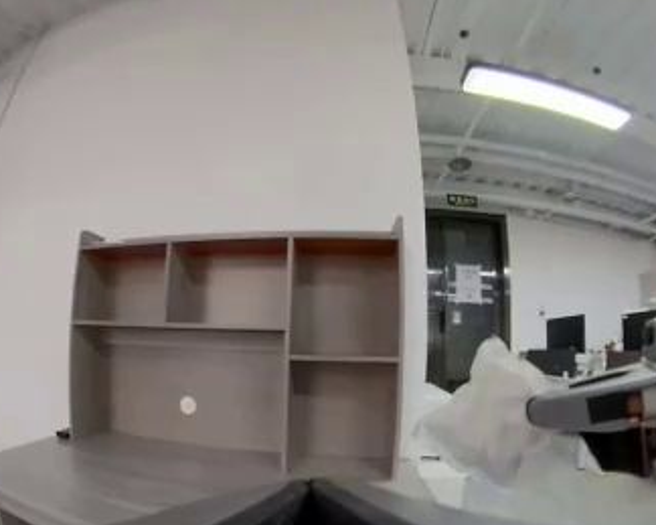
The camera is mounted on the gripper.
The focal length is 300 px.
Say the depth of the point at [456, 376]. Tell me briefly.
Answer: Close to 311.7 centimetres.
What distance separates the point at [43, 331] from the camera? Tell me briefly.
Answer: 78.3 centimetres, roughly.
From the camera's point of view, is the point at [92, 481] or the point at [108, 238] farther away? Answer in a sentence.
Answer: The farther one is the point at [108, 238].
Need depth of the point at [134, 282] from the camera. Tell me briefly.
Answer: Somewhere near 80.7 centimetres.
